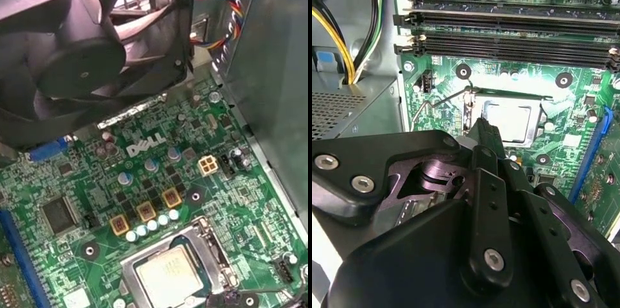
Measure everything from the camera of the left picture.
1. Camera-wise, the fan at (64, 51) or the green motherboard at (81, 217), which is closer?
the fan
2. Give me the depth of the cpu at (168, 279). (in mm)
roughly 211 mm
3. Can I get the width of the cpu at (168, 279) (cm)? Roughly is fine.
roughly 3 cm
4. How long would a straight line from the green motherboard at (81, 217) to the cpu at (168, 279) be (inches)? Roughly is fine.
roughly 3 in
